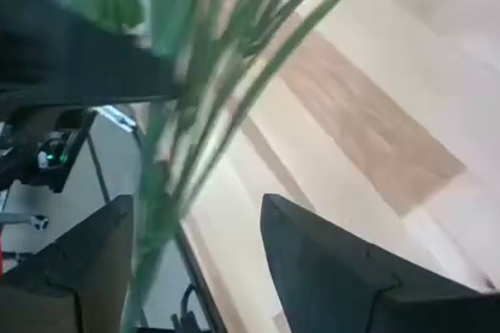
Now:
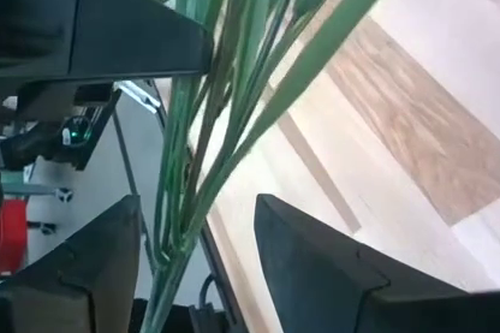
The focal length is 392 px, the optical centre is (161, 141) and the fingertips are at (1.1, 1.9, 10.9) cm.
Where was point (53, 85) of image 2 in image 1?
[44, 109]
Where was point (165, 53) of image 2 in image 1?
[141, 83]
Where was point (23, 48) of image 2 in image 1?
[25, 76]
